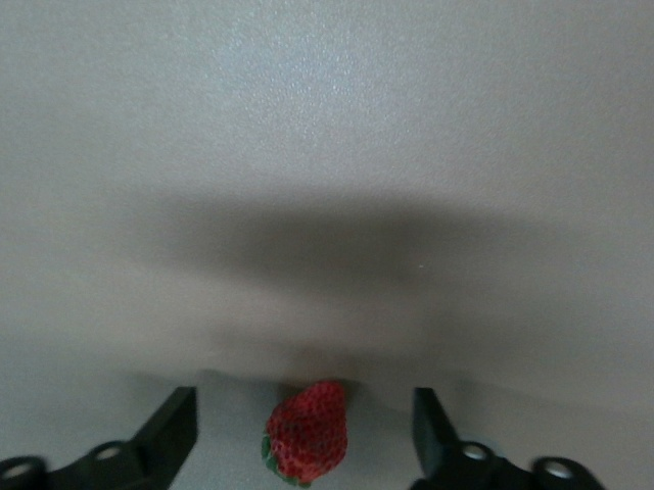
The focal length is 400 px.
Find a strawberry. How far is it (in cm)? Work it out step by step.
Position in the image: (305, 439)
Endpoints: (267, 464), (345, 408)
Apparent size = √((345 − 267)² + (464 − 408)²) = 96 px
True size ≈ 3.5 cm
Distance = focal length × true size / apparent size = 400 × 3.5 / 96 = 14.6 cm
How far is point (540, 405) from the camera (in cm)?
16.5
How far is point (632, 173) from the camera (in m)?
0.142
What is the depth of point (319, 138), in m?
0.141
